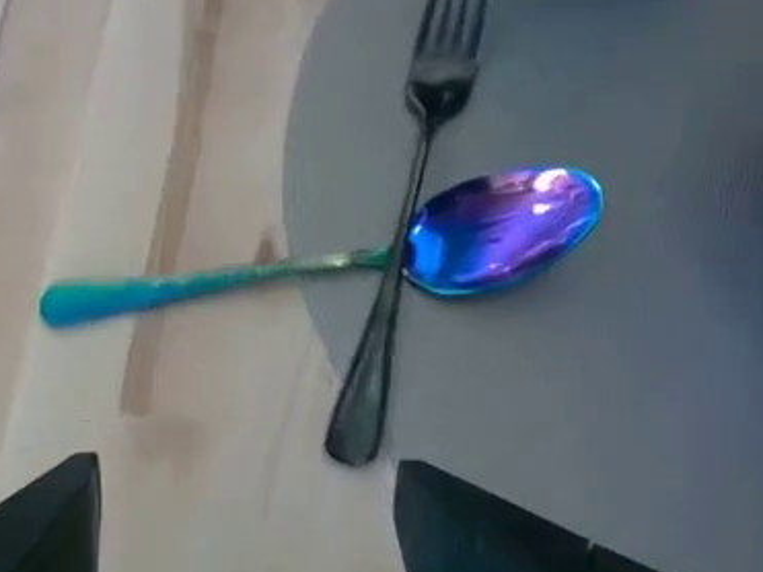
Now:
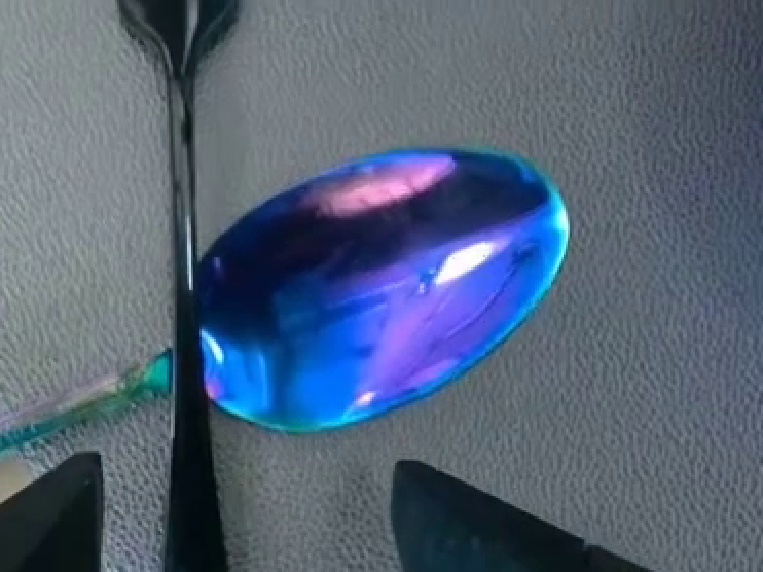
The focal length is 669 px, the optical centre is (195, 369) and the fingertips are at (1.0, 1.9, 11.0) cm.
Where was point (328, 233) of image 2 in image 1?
[484, 193]
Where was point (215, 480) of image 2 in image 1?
[394, 312]
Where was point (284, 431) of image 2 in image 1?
[437, 293]
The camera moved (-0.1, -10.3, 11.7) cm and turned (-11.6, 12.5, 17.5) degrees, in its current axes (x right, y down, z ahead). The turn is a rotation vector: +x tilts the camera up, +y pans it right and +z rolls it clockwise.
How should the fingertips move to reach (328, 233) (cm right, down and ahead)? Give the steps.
Same point in image 1: (484, 193)
Lens distortion: small
Corrected for the turn = (484, 193) rotated by (11.6, -12.5, -17.5) degrees = (255, -6)
Parallax in y = -6 - 233 = -239 px
Pixels from centre = -6 - 369 = -375 px
Depth = (focal length * move down - pixels from centre * move ahead) / parallax = (669 * (-10.3) - (-375) * 11.7) / (-239) = (-6890.7 - (-4387.5)) / (-239) = -2503.2 / (-239) = 10.5 cm
Right of the camera = (x - centre x) * depth / focal length = (328 - 195) * 10.5 / 669 = 2.1 cm
Down from the camera = (y - centre y) * depth / focal length = (233 - 369) * 10.5 / 669 = -2.1 cm
Offset = (right, down, depth) - fingertips = (2.1, -2.1, 10.5) - (1.0, 1.9, 11.0) = (1.1, -4.0, -0.5) cm
Between the fingers? no
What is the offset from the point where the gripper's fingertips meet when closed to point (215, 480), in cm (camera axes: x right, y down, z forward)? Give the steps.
Same point in image 1: (394, 312)
Lens distortion: small
Corrected for the turn = (394, 312) rotated by (11.6, -12.5, -17.5) degrees = (203, 141)
Parallax in y = 141 - 480 = -339 px
Pixels from centre = 141 - 369 = -228 px
Depth = (focal length * move down - pixels from centre * move ahead) / parallax = (669 * (-10.3) - (-228) * 11.7) / (-339) = (-6890.7 - (-2667.6)) / (-339) = -4223.1 / (-339) = 12.5 cm
Right of the camera = (x - centre x) * depth / focal length = (215 - 195) * 12.5 / 669 = 0.4 cm
Down from the camera = (y - centre y) * depth / focal length = (480 - 369) * 12.5 / 669 = 2.1 cm
Offset = (right, down, depth) - fingertips = (0.4, 2.1, 12.5) - (1.0, 1.9, 11.0) = (-0.6, 0.2, 1.5) cm
Between the fingers? maybe
